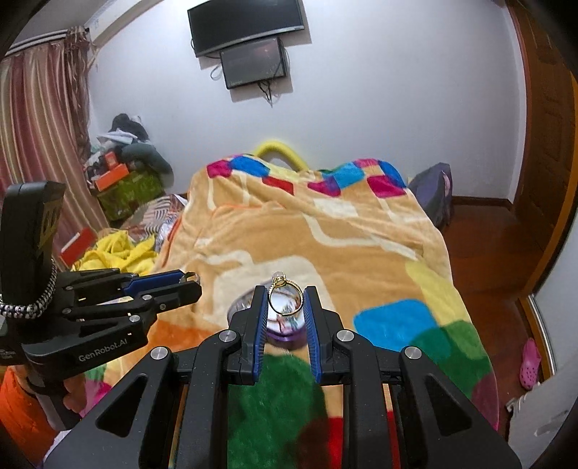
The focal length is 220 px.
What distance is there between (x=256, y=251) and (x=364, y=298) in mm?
197

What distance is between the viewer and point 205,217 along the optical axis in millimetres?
638

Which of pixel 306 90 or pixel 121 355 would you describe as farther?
pixel 306 90

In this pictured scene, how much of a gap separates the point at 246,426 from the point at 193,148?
175.7cm

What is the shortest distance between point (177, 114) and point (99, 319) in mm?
1754

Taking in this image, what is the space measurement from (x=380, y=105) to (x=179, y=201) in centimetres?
131.8

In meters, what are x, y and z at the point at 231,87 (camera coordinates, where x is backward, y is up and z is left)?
(-1.157, 0.961, 0.316)

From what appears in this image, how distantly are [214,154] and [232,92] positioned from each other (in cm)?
48.7

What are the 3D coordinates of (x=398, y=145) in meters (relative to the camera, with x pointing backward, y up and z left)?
(-1.252, 0.625, -0.779)

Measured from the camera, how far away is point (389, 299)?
262 millimetres

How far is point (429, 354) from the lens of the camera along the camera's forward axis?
0.603 feet

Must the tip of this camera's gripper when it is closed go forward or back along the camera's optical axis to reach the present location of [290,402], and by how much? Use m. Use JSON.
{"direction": "forward", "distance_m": 0.048}

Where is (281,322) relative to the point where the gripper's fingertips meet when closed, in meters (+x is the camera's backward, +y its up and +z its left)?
(-0.120, -0.061, 0.002)

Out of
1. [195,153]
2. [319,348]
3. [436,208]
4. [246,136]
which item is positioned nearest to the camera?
[319,348]

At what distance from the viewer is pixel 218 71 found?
114.9 cm

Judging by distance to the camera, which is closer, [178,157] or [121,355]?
[121,355]

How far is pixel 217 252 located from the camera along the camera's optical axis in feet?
1.345

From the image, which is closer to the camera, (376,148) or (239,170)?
(239,170)

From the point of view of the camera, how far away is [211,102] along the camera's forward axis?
51.03 inches

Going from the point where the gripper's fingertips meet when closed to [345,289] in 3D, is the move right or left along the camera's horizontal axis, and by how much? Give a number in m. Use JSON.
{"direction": "right", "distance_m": 0.087}

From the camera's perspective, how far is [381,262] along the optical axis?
0.323 m

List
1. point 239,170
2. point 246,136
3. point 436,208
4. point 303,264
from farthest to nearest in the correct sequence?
point 246,136 > point 436,208 > point 239,170 > point 303,264

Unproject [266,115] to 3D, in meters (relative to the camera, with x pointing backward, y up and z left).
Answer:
(-1.316, 0.811, 0.103)

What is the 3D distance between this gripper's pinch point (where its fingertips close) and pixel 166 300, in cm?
8.3

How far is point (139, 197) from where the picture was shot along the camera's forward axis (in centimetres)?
147.8

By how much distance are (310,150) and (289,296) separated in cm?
132.1

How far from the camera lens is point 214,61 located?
1.105m
